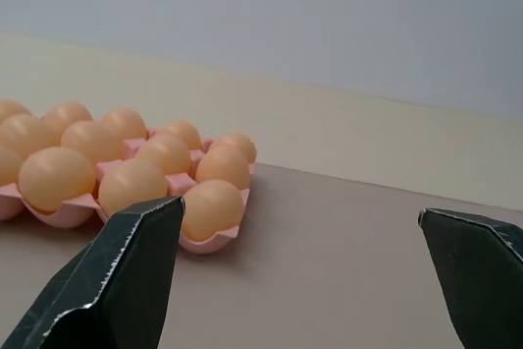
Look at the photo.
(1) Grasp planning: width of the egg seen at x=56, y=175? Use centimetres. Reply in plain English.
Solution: Around 4.5cm, I'd say.
